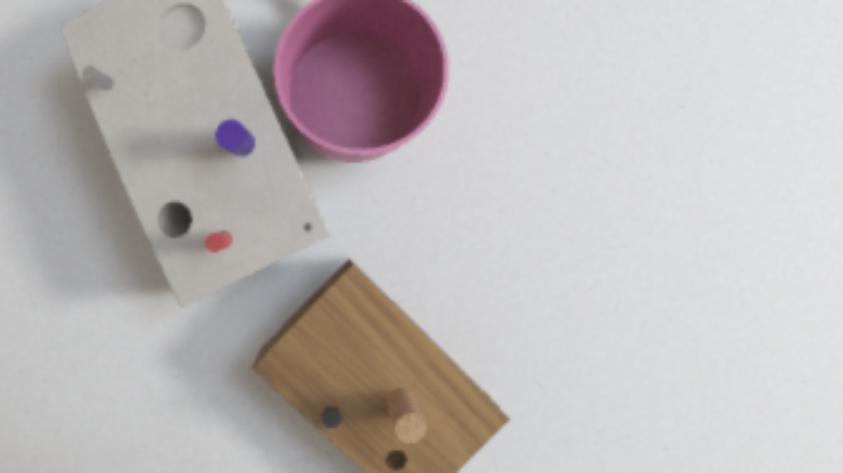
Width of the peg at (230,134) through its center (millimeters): 13
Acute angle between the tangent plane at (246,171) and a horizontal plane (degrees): 1
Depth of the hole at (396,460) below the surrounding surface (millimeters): 14
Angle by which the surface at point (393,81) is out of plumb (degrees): 90
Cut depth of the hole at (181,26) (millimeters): 5
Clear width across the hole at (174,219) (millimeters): 17
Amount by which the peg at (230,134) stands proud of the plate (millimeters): 42
